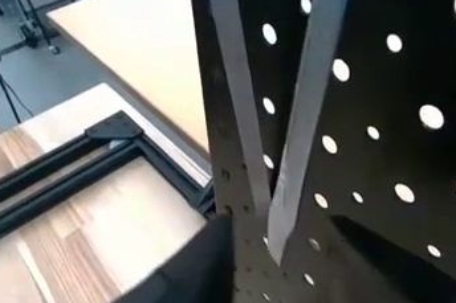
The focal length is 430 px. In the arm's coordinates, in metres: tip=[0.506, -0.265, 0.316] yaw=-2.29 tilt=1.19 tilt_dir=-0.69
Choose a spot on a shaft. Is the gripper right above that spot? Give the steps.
Shaft: pixel (306, 69)
Spot straight below the gripper: below the picture
Gap right in the picture ≈ 0.007 m
Gap up in the picture ≈ 0.026 m
Picture right, in the arm's axes = (cos(yaw), sin(yaw)) = (cos(-2.29), sin(-2.29)) = (-0.659, -0.752)
Picture up, in the arm's axes = (-sin(yaw), cos(yaw)) = (0.752, -0.659)
Move = gap right * picture right + gap up * picture up = 0.007 * (-0.659, -0.752) + 0.026 * (0.752, -0.659) = (0.015, -0.022) m
Goal = tip + move = (0.506, -0.265) + (0.015, -0.022) = (0.521, -0.287) m
Length of the move = sqrt(0.015^2 + (-0.022)^2) = 0.027 m
Lined up (within 0.02 m)? 0.027 >= 0.02, so no
